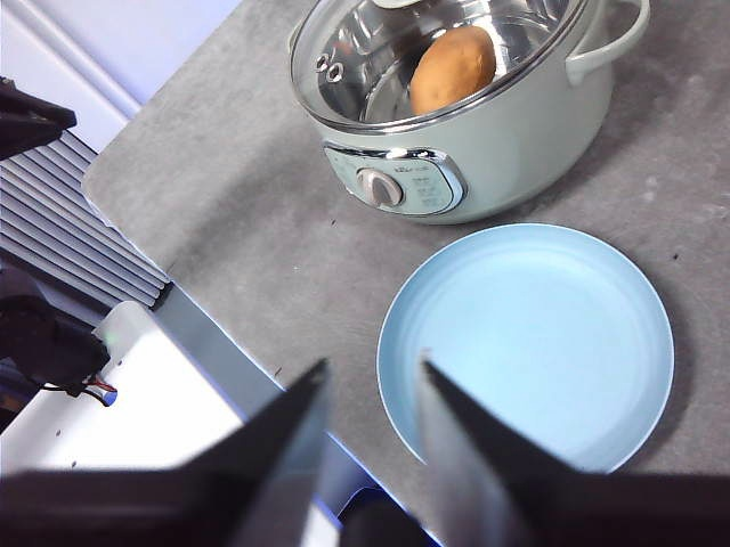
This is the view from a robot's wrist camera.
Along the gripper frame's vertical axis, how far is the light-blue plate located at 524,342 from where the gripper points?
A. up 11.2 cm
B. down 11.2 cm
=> B
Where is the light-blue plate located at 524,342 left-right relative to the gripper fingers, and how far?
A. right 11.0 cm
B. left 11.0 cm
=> A
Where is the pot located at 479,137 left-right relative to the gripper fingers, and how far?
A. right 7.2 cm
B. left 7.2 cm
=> A
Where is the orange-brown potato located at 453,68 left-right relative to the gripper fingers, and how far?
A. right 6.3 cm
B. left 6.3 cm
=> A
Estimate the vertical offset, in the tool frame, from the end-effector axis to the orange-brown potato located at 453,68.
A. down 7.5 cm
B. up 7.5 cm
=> B
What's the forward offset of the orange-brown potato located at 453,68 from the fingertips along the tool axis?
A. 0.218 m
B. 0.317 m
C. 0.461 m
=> B
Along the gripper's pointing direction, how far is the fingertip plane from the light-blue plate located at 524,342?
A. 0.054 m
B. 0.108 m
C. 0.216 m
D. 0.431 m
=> C
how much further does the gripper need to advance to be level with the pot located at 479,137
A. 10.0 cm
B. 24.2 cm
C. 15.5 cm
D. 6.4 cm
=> B
